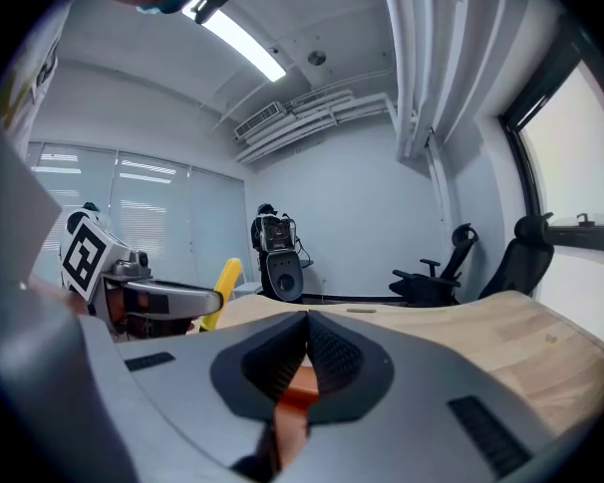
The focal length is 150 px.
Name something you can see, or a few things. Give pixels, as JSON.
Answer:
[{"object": "lit ceiling strip", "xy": [246, 43]}]

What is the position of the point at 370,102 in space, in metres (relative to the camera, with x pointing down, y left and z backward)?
(-1.771, -0.855, -1.377)

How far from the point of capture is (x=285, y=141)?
2185 millimetres

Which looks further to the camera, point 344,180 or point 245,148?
point 245,148

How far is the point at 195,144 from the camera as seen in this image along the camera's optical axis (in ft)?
6.192

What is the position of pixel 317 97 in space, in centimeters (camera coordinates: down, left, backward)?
(-212.9, -21.2, -168.5)

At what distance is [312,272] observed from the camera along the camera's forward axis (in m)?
2.384

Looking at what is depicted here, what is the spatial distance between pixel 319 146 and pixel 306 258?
185.1 centimetres

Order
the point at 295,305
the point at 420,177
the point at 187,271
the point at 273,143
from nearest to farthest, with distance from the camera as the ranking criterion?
the point at 295,305
the point at 420,177
the point at 187,271
the point at 273,143

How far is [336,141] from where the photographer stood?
2061mm

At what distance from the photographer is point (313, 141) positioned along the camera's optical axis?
2.258 m

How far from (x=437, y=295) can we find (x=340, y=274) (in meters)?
1.350

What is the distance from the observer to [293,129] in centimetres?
201.4

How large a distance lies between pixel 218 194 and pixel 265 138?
3.942 ft

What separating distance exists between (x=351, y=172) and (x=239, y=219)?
206.3 cm

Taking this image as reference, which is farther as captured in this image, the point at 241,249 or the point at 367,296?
the point at 241,249

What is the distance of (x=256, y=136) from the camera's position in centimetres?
210.0

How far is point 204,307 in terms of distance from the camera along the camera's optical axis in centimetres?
13.2
